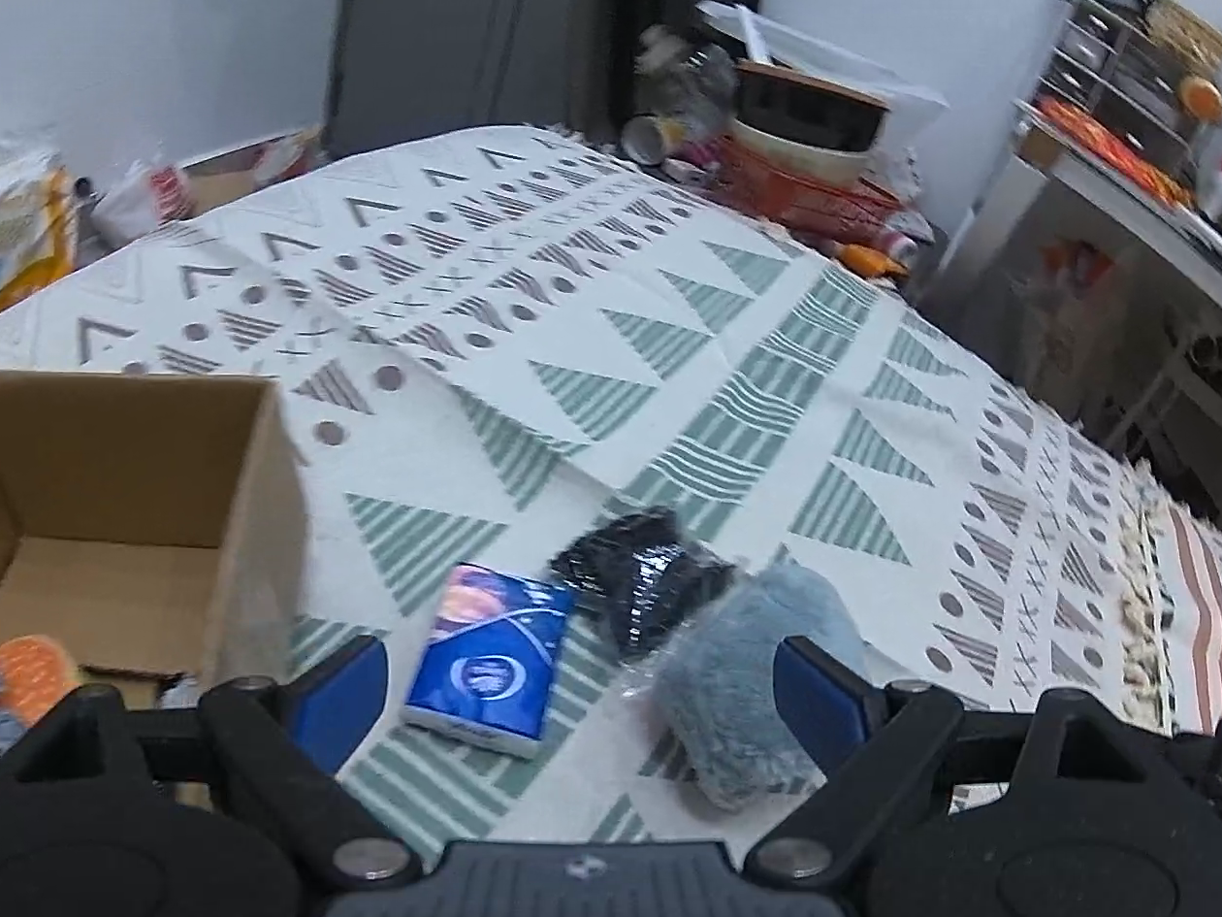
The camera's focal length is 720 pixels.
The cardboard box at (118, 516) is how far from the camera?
Somewhere near 26.6 cm.
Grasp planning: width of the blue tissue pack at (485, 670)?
Roughly 4.8 cm.
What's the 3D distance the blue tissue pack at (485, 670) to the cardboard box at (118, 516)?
Estimated: 17.4 cm.
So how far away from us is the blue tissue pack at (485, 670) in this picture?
I'd say 25.5 cm.
